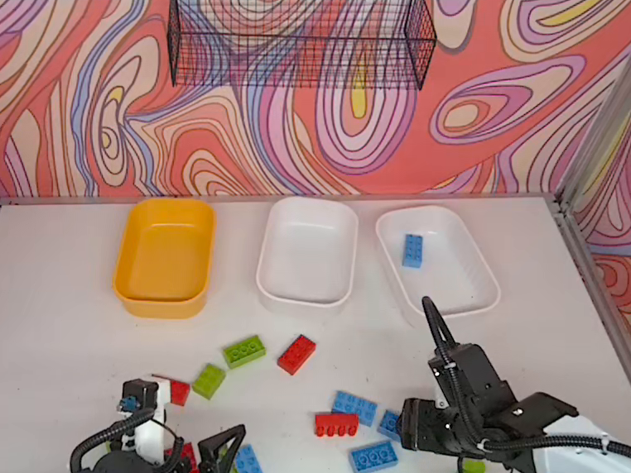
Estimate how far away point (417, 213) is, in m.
1.138
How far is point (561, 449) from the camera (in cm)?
56.9
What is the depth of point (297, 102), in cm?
112.7
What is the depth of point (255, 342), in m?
1.003
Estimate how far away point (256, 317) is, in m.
1.065
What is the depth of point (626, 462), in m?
0.534
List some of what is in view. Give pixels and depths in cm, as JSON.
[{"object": "red lego brick", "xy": [292, 360], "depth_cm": 99.1}]
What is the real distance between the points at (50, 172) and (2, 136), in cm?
11.4
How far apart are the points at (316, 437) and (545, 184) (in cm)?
77.8
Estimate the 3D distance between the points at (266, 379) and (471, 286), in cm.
41.2
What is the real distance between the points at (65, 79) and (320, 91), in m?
0.461
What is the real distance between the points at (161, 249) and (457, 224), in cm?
55.9
